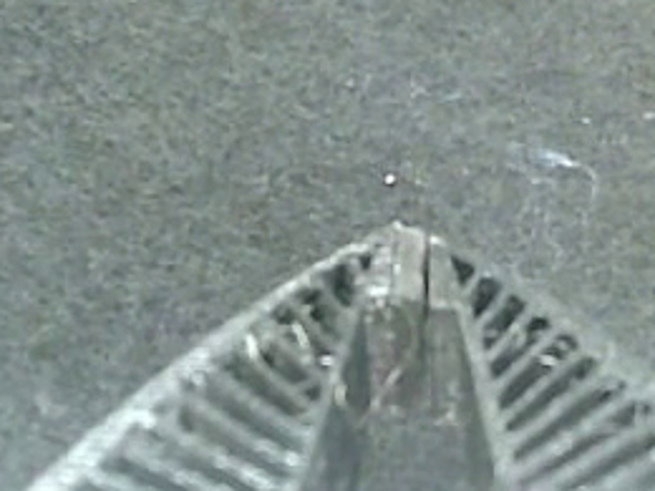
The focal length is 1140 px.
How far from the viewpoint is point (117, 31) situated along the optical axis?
0.153 metres

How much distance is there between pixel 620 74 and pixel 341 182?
0.038 metres

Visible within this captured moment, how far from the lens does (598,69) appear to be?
0.138 meters

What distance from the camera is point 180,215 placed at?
0.495 feet

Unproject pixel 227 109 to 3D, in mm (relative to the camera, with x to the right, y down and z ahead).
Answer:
(-13, -18, 150)

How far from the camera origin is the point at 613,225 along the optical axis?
0.455 feet

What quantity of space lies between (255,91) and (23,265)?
0.117ft

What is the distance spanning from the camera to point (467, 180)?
0.140 metres

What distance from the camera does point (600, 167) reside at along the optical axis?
138mm

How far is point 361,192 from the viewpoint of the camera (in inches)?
5.76

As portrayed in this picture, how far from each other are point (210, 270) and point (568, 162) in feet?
0.157

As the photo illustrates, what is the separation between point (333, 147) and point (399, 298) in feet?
0.103

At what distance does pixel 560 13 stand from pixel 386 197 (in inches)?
1.25

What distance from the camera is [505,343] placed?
0.113 meters

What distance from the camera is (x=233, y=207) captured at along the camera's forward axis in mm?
149

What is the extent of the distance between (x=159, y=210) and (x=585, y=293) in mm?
55

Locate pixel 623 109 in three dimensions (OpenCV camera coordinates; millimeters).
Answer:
(36, -16, 137)

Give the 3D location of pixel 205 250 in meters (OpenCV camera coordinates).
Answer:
(-0.015, 0.000, 0.151)
